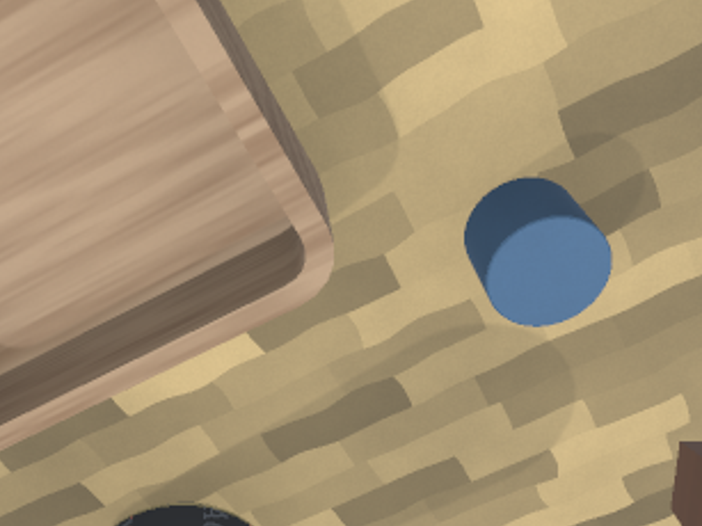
What depth would a depth sensor at the camera report for the spot at pixel (x=30, y=94)?
The spot at pixel (x=30, y=94) sits about 15.9 centimetres away.
How much farther off is the spot at pixel (x=360, y=408) than the cylinder located at (x=536, y=252)?
Close to 4.5 centimetres.
What's the straight distance from the cylinder located at (x=536, y=252) over to the spot at pixel (x=360, y=408)?
Somewhere around 7.3 centimetres.
